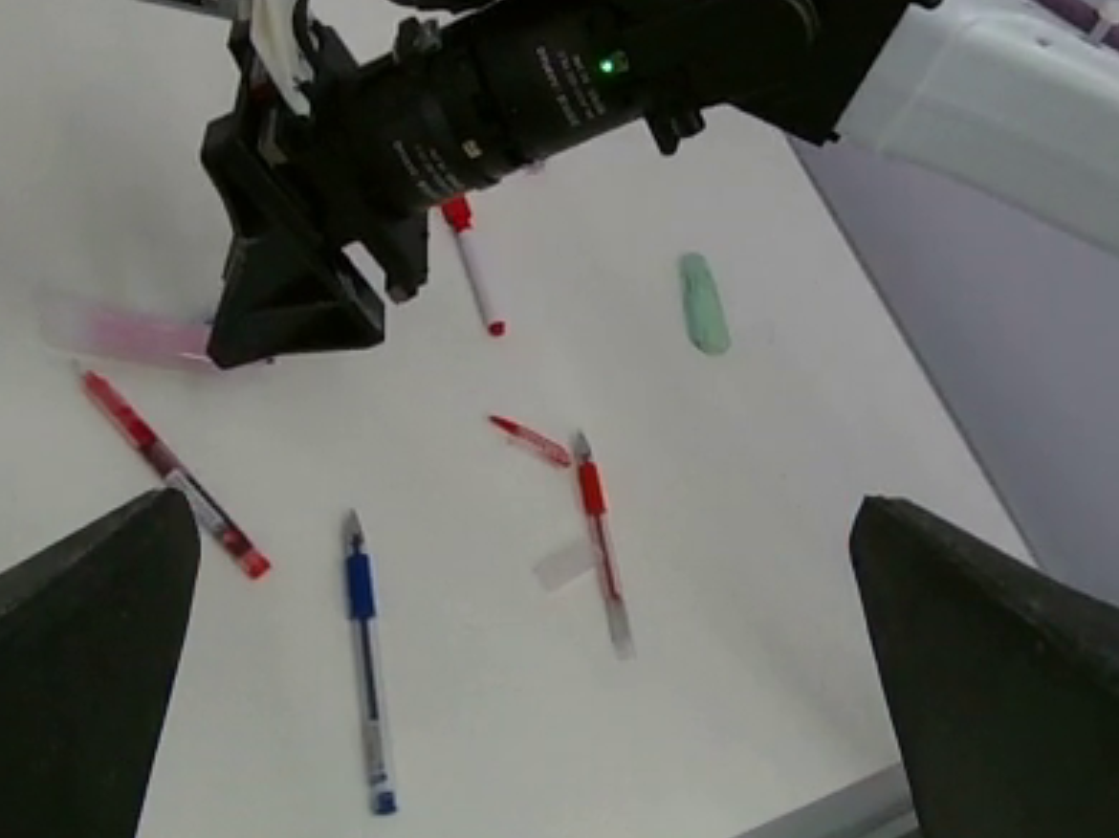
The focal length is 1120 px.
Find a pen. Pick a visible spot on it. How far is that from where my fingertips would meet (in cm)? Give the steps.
Where the fingertips would meet: pixel (535, 526), depth ~ 14.9 cm
Pen: pixel (107, 400), depth ~ 47.7 cm
Ahead = object depth - fingertip depth = 47.7 - 14.9 = 32.8 cm
Right of the fingertips ~ -18.7 cm
Down from the fingertips ~ -1.1 cm
Distance = sqrt(ahead**2 + right**2 + down**2) = sqrt(32.8**2 + (-18.7)**2 + (-1.1)**2) = 37.8 cm
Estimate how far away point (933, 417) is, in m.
0.883
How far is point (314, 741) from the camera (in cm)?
45.1
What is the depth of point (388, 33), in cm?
75.3
